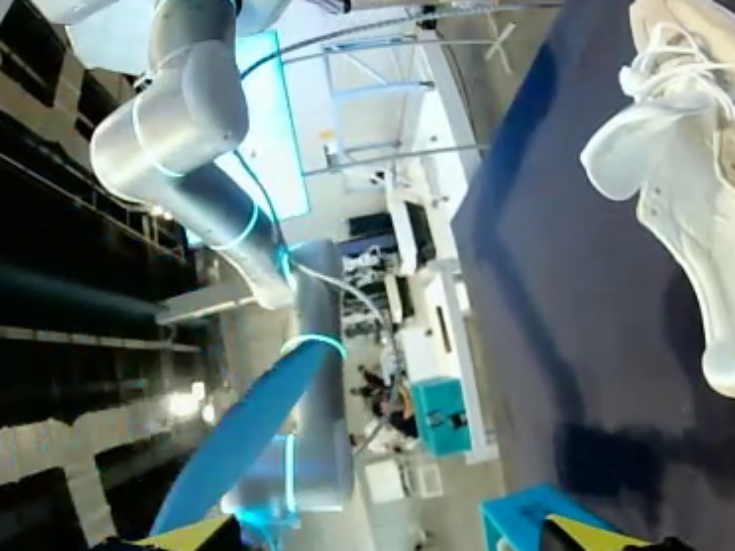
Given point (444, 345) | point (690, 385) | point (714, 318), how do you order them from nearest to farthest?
point (714, 318) → point (690, 385) → point (444, 345)

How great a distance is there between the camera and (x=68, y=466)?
3.448m

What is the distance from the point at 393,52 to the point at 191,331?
5.699 metres

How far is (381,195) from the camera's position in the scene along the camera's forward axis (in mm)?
4395

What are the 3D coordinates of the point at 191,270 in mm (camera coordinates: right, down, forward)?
(-3107, -195, 6991)

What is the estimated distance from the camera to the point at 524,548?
453 millimetres

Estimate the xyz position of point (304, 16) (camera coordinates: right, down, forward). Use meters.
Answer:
(-0.502, -2.028, 2.771)

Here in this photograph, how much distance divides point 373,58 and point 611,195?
11.210ft

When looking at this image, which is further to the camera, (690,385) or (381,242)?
(381,242)

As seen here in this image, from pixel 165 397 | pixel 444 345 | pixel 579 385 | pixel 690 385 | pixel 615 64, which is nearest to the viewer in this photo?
pixel 690 385

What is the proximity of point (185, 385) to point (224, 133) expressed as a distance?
696.5 centimetres

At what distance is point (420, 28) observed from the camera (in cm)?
307.9

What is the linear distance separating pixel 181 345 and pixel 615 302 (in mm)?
7058

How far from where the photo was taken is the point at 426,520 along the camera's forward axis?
5.873 meters

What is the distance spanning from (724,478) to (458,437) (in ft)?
4.391

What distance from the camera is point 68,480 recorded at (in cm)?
337.2

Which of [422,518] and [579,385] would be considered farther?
[422,518]

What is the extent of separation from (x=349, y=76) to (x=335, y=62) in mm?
190

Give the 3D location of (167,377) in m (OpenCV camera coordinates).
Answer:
(-3.209, 1.479, 5.995)

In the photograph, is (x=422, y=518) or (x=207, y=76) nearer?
(x=207, y=76)

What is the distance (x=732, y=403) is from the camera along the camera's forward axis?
0.235 meters

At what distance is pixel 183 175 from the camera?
1.509 ft

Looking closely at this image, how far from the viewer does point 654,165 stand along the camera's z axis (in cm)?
19.8
